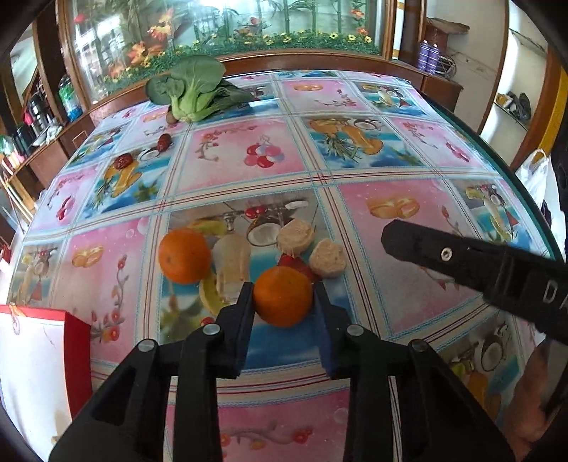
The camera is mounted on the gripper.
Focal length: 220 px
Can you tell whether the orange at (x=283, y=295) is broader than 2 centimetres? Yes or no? Yes.
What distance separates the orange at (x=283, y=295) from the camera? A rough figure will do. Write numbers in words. Ten centimetres.
